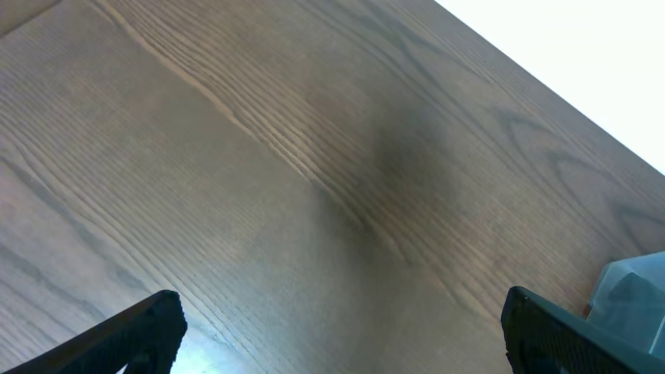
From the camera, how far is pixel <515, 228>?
The depth is 42.4cm.
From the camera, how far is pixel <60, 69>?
The depth is 37.8cm.
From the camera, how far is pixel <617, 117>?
The depth is 47.9cm.
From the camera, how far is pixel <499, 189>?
The depth is 43.6cm.
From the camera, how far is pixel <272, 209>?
The depth is 37.6cm.
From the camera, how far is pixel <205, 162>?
The depth is 37.8cm.
